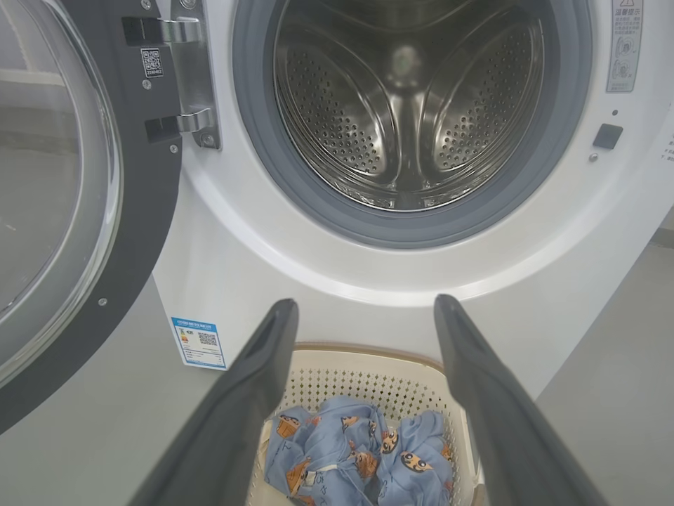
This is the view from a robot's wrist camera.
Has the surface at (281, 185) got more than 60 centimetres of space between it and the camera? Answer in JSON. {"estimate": false}
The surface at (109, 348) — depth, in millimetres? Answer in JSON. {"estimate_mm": 608}
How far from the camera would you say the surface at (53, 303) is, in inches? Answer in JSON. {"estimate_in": 10.3}
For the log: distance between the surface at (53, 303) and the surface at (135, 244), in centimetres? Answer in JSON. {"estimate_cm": 6.9}
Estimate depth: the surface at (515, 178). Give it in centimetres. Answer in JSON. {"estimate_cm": 33.3}
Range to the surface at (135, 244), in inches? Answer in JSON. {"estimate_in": 12.0}
